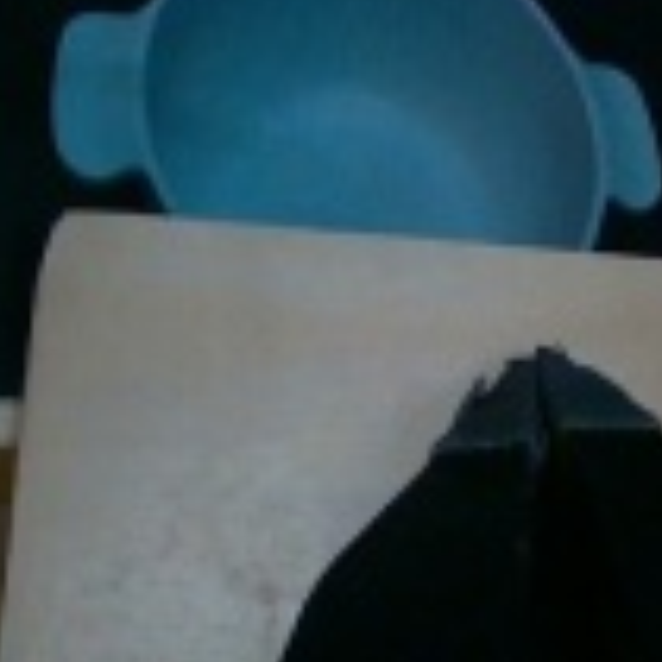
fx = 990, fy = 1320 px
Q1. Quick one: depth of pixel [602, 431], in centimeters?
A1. 11.1 centimeters

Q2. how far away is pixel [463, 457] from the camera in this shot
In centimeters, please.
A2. 10.9 centimeters

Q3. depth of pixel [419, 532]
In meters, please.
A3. 0.095 meters

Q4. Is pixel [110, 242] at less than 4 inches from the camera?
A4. nope

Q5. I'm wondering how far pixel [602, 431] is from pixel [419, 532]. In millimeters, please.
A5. 29 millimeters

